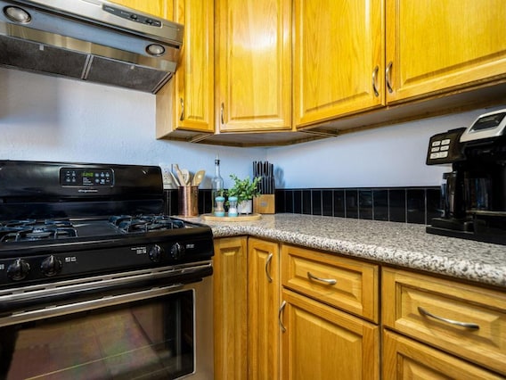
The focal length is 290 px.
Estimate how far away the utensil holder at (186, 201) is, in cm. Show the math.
Endpoints: (188, 185), (188, 217)
True span ≈ 18.4 cm
Apparent span = 217 - 185 = 32 px
Distance from the camera = focal length × true span / apparent span = 290 × 18.4 / 32 = 166.8 cm
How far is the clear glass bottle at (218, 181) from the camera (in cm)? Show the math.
Endpoints: (215, 157), (216, 210)
True span ≈ 33.5 cm
Apparent span = √((216 - 215)² + (210 - 157)²) = 53 px
Distance from the camera = focal length × true span / apparent span = 290 × 33.5 / 53 = 183.3 cm
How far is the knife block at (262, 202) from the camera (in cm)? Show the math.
Endpoints: (253, 204), (275, 204)
True span ≈ 14.5 cm
Apparent span = 275 - 253 = 22 px
Distance from the camera = focal length × true span / apparent span = 290 × 14.5 / 22 = 191.1 cm
